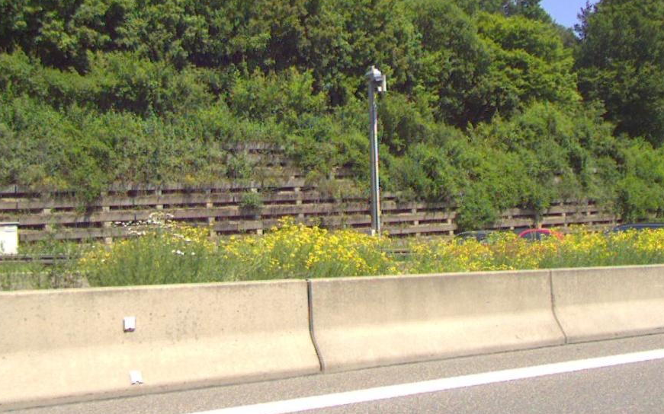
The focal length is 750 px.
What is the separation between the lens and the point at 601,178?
4998cm

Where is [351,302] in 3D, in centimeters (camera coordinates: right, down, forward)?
(17, 90, 745)

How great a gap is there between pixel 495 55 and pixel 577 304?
2012 inches

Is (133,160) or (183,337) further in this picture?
(133,160)

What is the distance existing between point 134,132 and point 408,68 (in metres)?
22.9

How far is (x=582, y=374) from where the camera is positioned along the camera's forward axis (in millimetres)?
7270

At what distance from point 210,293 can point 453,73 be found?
47.4 metres

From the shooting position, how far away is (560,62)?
56.4m

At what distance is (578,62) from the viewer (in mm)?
63817

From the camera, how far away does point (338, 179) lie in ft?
122

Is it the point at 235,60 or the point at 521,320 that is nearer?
the point at 521,320

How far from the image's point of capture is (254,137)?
114ft

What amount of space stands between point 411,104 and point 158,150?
16377mm

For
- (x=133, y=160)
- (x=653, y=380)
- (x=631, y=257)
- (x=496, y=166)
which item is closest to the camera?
(x=653, y=380)

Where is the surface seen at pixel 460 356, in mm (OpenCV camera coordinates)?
(1251, 1439, 7756)

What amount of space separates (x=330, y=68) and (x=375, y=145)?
691cm

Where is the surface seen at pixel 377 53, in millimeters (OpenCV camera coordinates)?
(2523, -8511, 44116)

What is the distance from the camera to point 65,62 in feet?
103

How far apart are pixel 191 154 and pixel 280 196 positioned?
4983 mm

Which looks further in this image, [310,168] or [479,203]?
[479,203]

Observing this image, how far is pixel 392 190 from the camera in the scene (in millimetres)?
38944

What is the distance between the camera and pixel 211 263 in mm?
7601

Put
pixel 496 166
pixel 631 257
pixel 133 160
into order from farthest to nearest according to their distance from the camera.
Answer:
pixel 496 166
pixel 133 160
pixel 631 257
